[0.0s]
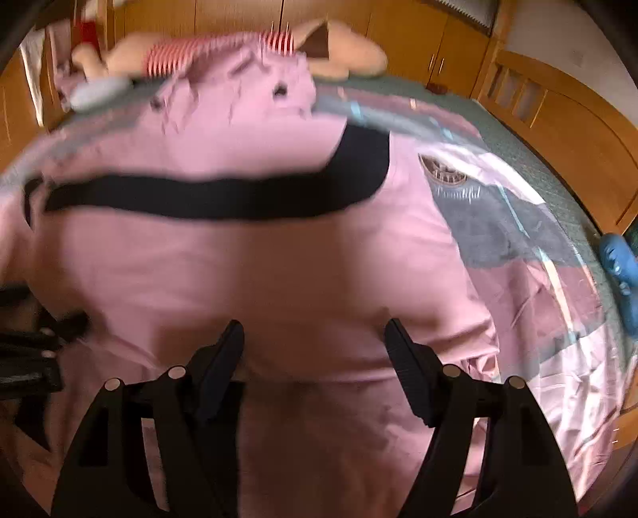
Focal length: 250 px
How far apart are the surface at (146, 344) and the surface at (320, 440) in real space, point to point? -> approximately 10.7 cm
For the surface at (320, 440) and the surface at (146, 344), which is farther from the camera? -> the surface at (146, 344)
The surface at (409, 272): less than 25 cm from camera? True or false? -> true
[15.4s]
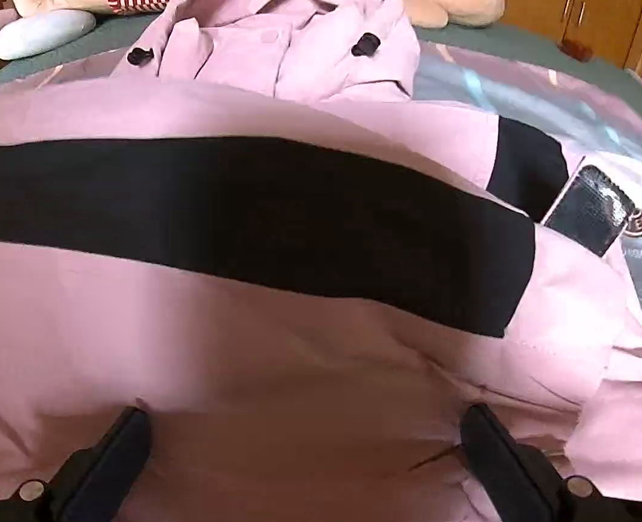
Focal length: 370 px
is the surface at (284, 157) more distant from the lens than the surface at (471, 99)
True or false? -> false
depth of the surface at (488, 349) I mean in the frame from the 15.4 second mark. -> approximately 9.8 cm
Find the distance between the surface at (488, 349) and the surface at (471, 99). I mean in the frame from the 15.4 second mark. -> approximately 33.1 cm
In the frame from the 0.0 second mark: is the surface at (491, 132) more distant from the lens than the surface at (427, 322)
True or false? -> true
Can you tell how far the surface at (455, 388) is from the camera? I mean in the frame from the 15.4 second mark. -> approximately 10.2 cm
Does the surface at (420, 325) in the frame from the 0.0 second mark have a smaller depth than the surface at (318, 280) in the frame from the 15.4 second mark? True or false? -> false
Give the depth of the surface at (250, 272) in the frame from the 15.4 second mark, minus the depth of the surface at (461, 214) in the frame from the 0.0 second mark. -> -15.0 cm
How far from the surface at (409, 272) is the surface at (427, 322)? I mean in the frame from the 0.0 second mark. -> approximately 3.5 cm
